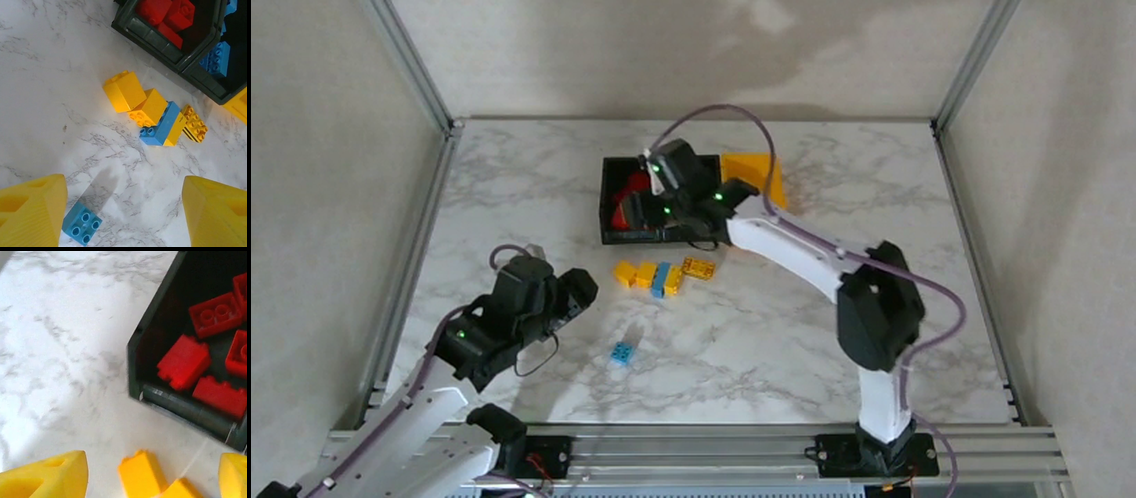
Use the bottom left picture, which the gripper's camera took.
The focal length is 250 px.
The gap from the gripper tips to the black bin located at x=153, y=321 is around 15.4 centimeters.
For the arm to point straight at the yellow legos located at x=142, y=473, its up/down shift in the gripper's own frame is 11.3 centimeters down.
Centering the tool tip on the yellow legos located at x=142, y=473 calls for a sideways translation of 1.0 centimeters left.
